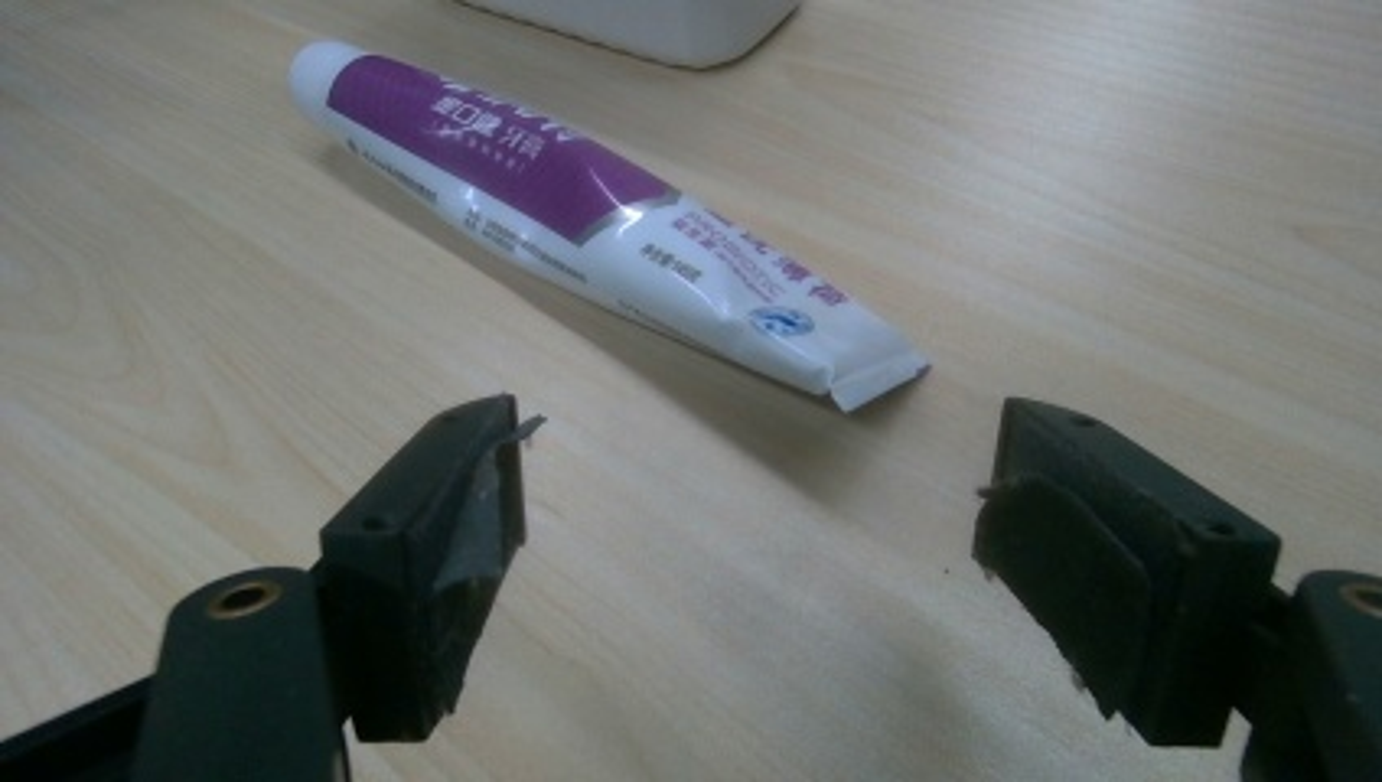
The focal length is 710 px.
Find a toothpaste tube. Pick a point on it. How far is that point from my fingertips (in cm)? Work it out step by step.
Where the fingertips would meet: at (745, 432), depth ≈ 11.2 cm
Toothpaste tube: at (555, 203), depth ≈ 16.6 cm
Ahead = object depth − fingertip depth = 16.6 − 11.2 = 5.4 cm
Right of the fingertips ≈ -4.0 cm
Down from the fingertips ≈ -5.0 cm
Total distance = √(ahead² + right² + down²) = √(5.4² + (-4.0)² + (-5.0)²) = 8.4 cm
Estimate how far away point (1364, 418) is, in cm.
14.5
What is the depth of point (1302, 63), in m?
0.208
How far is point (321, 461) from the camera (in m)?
0.161
